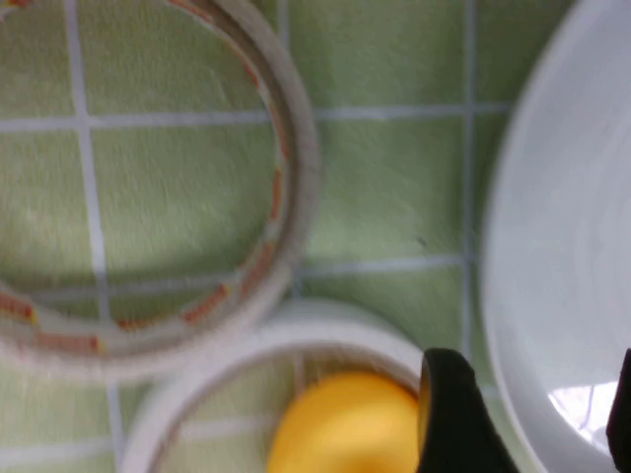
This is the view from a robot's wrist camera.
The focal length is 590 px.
the plate at (562, 247) distance from viewpoint - 177 mm
the surface at (149, 423) distance from viewpoint - 145 mm
the surface at (490, 240)-the surface at (71, 181) closer to camera - the surface at (71, 181)
viewer distance to the surface at (256, 234) - 155 mm
camera-to-surface at (72, 300) distance - 148 mm
the surface at (364, 283) z-depth - 166 mm
the plate at (562, 247) distance from the surface at (72, 300) - 137 mm
the surface at (71, 265) camera distance - 147 mm
